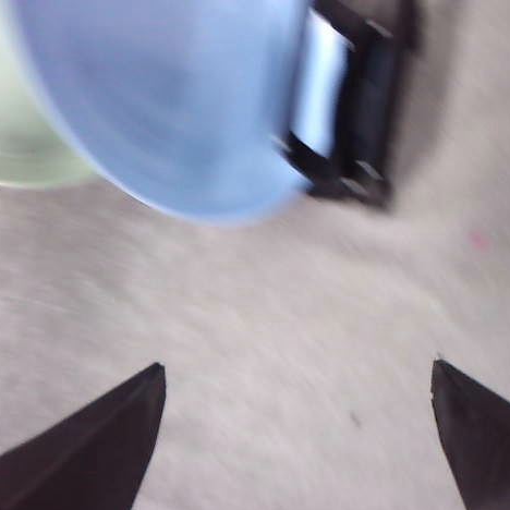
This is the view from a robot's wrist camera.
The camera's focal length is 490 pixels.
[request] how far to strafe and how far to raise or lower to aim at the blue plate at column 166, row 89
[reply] You'd go 7.8 cm to the left and 6.1 cm up.
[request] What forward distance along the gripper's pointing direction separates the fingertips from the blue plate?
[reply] About 20.3 cm.
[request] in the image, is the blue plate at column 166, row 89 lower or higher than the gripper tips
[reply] In the image, the blue plate at column 166, row 89 appears higher than the gripper tips.
